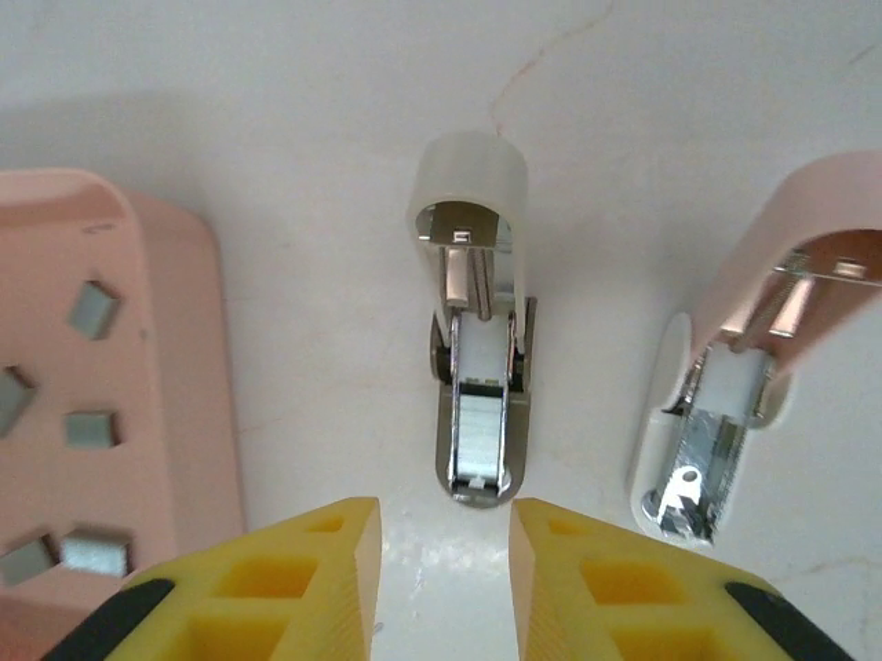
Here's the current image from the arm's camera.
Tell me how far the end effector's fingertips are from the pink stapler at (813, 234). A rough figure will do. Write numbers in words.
eight centimetres

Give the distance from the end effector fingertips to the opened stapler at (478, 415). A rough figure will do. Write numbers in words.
six centimetres

